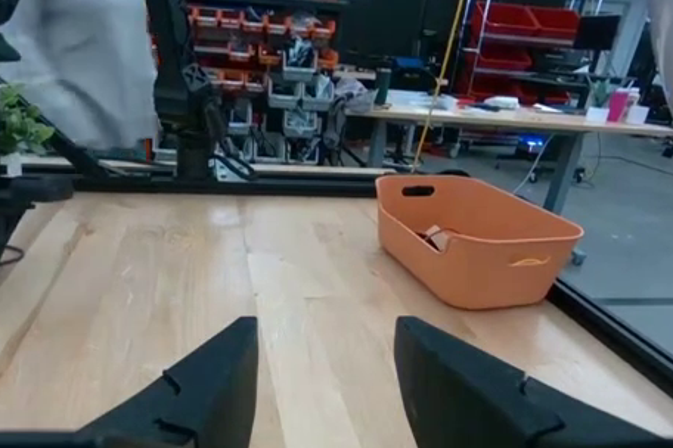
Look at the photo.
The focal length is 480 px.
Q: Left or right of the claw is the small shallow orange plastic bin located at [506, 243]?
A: right
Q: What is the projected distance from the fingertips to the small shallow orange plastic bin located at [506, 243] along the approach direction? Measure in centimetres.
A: 29.5
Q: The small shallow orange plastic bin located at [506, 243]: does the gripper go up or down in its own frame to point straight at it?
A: down
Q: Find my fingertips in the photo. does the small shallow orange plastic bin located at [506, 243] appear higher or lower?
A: higher
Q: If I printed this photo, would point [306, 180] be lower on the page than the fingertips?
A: no
